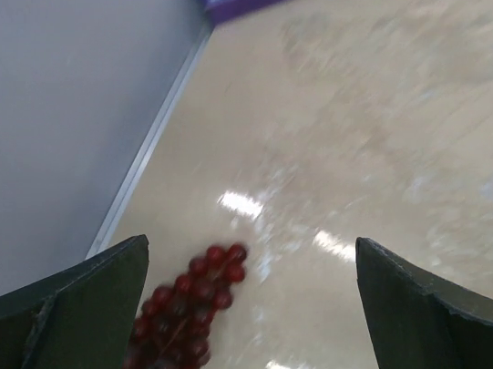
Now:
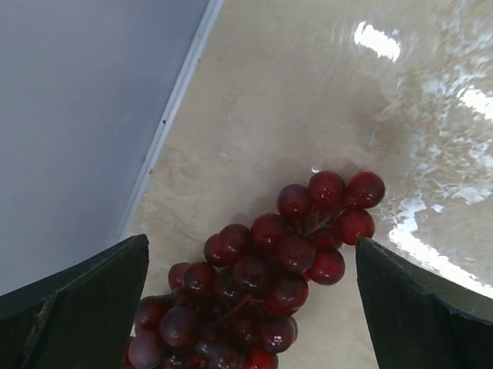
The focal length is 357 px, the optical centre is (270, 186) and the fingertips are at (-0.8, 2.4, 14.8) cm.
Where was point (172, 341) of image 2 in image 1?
[126, 368]
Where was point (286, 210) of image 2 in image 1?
[194, 270]
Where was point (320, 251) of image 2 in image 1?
[217, 290]
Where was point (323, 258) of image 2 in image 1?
[220, 293]
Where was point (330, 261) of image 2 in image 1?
[223, 295]
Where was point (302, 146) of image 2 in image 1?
[198, 236]
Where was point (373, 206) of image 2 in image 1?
[243, 259]
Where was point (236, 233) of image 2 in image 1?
[163, 291]
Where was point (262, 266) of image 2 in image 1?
[184, 302]
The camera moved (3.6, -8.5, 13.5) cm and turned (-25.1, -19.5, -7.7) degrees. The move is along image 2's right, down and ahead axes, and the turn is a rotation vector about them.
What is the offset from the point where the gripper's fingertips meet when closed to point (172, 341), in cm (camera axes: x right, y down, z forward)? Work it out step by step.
Match in image 1: (126, 368)
Lens distortion: small
With the camera's turn undone = (126, 368) rotated by (25.1, 19.5, 7.7) degrees = (254, 181)
Shift in y = 181 − 341 = -160 px
Pixels from centre = 181 − 186 = -5 px
Depth = (focal length × move down − pixels from centre × move ahead) / shift = (357 × (-8.5) − (-5) × 13.5) / (-160) = (-3034.5 − (-67.5)) / (-160) = -2967 / (-160) = 18.5 cm
Right of the camera = (x − centre x) × depth / focal length = (172 − 270) × 18.5 / 357 = -5.1 cm
Down from the camera = (y − centre y) × depth / focal length = (341 − 186) × 18.5 / 357 = 8.0 cm
Offset = (right, down, depth) − fingertips = (-5.1, 8.0, 18.5) − (-0.8, 2.4, 14.8) = (-4.3, 5.6, 3.7) cm
Between the fingers? no
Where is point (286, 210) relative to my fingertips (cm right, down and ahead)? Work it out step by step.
Match in image 1: (194, 270)
Lens distortion: small
With the camera's turn undone = (194, 270) rotated by (25.1, 19.5, 7.7) degrees = (319, 107)
Shift in y = 107 − 210 = -103 px
Pixels from centre = 107 − 186 = -79 px
Depth = (focal length × move down − pixels from centre × move ahead) / shift = (357 × (-8.5) − (-79) × 13.5) / (-103) = (-3034.5 − (-1066.5)) / (-103) = -1968 / (-103) = 19.1 cm
Right of the camera = (x − centre x) × depth / focal length = (286 − 270) × 19.1 / 357 = 0.9 cm
Down from the camera = (y − centre y) × depth / focal length = (210 − 186) × 19.1 / 357 = 1.3 cm
Offset = (right, down, depth) − fingertips = (0.9, 1.3, 19.1) − (-0.8, 2.4, 14.8) = (1.7, -1.1, 4.3) cm
Between the fingers? no
